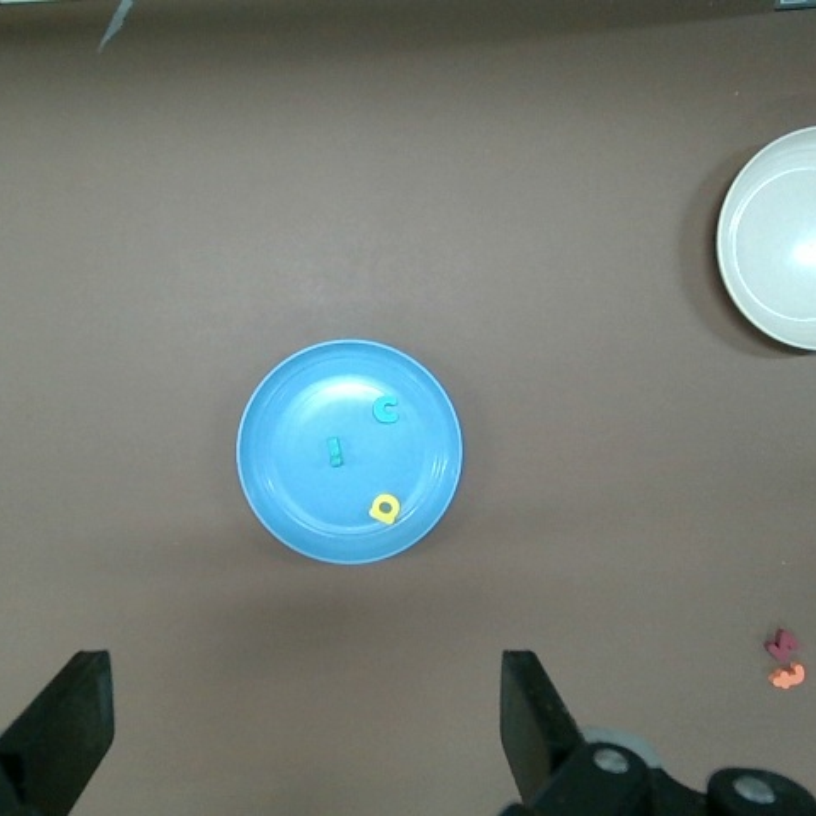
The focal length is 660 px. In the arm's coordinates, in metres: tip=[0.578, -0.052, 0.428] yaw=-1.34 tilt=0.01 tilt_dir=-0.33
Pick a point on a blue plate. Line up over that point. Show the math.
Blue plate: pixel (269, 512)
Spot straight below the gripper: (336, 448)
Error right in the picture ~ -0.060 m
Error up in the picture ~ -0.055 m
Picture right, in the arm's axes = (cos(yaw), sin(yaw)) = (cos(-1.34), sin(-1.34)) = (0.229, -0.973)
Picture up, in the arm's axes = (-sin(yaw), cos(yaw)) = (0.973, 0.229)
Move = error right * picture right + error up * picture up = -0.060 * (0.229, -0.973) + (-0.055) * (0.973, 0.229) = (-0.067, 0.046) m
Target = tip + move = (0.578, -0.052) + (-0.067, 0.046) = (0.511, -0.006) m
Distance to move = sqrt((-0.067)**2 + 0.046**2) = 0.081 m
Lined up already (within 0.02 m)? 0.081 >= 0.02, so no
